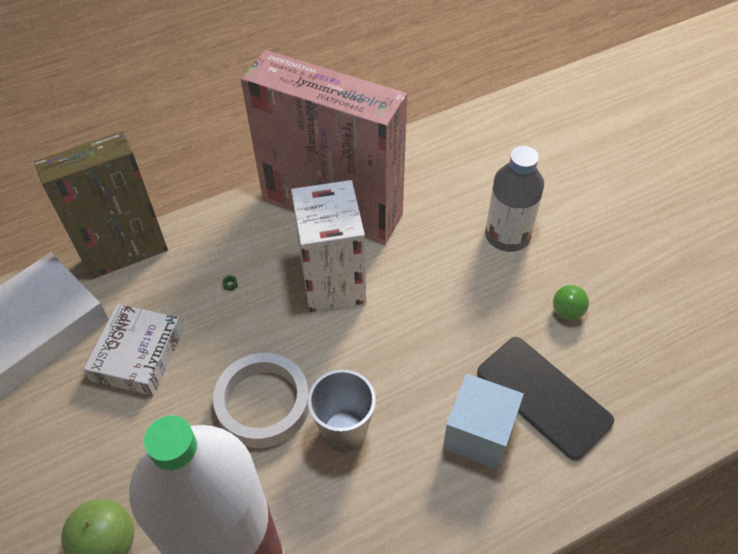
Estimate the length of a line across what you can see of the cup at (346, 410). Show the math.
True size ≈ 7.9 cm
Edges: (327, 372), (362, 442)
Apparent size = √((362 − 327)² + (442 − 372)²) = 78 px
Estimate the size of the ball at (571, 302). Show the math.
True size ≈ 3.9 cm
Edges: (553, 302), (589, 302)
Apparent size = 589 − 553 = 36 px
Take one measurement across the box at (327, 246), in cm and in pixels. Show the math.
True size ≈ 6.7 cm
Edges: (300, 250), (364, 241)
Apparent size = √((364 − 300)² + (250 − 241)²) = 65 px
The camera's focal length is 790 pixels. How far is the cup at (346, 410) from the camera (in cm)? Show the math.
Distance = focal length × true size / apparent size = 790 × 7.9 / 78 = 80.0 cm
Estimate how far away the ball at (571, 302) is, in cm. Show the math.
Distance = focal length × true size / apparent size = 790 × 3.9 / 36 = 85.6 cm
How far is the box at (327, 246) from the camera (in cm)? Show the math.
Distance = focal length × true size / apparent size = 790 × 6.7 / 65 = 81.4 cm
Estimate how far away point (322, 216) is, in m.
0.825
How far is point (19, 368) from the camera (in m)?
0.845
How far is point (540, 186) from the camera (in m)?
0.884
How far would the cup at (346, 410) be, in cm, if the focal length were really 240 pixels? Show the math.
Distance = focal length × true size / apparent size = 240 × 7.9 / 78 = 24.3 cm
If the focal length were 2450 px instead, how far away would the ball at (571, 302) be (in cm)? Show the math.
Distance = focal length × true size / apparent size = 2450 × 3.9 / 36 = 265.4 cm
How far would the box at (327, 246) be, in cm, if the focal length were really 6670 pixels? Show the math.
Distance = focal length × true size / apparent size = 6670 × 6.7 / 65 = 687.5 cm
